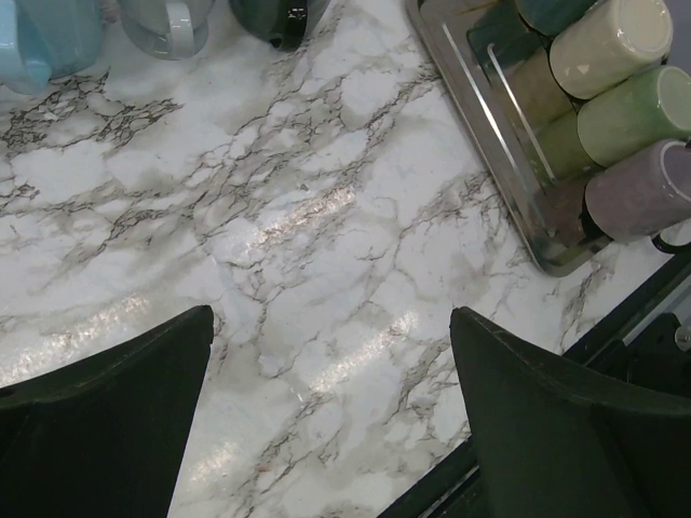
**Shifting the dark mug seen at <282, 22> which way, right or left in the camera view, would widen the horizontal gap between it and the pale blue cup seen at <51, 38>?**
right

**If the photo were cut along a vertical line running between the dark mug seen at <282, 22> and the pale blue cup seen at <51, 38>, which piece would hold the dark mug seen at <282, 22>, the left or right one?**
right

